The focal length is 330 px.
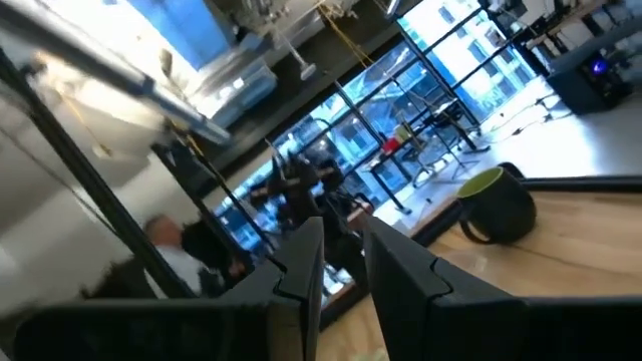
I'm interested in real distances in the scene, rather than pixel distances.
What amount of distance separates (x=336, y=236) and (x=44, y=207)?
3991mm

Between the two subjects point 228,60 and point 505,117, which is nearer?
point 228,60

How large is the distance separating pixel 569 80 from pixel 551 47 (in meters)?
0.684

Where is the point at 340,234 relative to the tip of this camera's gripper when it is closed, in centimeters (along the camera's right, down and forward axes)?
(3.9, 10.7, 62.5)

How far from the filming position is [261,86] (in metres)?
4.147

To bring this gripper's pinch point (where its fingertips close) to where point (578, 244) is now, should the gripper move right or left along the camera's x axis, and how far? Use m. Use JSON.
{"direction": "right", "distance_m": 0.328}

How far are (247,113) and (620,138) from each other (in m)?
3.796

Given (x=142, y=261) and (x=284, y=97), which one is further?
(x=284, y=97)

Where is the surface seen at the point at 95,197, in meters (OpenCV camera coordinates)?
(-0.494, 0.042, 0.718)

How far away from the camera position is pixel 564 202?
0.526m

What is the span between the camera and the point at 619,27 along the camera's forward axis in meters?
2.650

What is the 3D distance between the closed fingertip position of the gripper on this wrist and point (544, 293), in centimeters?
40.2

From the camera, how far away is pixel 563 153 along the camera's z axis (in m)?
2.755

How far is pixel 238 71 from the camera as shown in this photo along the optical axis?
378.0 centimetres

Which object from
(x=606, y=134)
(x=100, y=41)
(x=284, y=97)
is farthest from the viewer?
(x=284, y=97)

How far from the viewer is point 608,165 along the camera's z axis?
213.9 cm

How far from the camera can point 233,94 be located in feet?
12.882

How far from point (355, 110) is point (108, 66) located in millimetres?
2949

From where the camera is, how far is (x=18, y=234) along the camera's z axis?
3.286 meters

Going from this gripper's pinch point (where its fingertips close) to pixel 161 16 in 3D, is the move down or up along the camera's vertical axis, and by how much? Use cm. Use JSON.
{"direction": "up", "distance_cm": 134.2}

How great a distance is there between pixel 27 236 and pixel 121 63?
2378 mm

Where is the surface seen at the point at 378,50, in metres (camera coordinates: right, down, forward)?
(0.808, -1.718, 4.379)

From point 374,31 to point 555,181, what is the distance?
4.275m

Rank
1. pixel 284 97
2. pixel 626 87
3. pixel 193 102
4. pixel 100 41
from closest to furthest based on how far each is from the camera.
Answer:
pixel 100 41 → pixel 626 87 → pixel 193 102 → pixel 284 97

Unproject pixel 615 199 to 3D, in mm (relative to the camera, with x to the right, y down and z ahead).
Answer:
(410, 29, 446)

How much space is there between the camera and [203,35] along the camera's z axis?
3103 mm
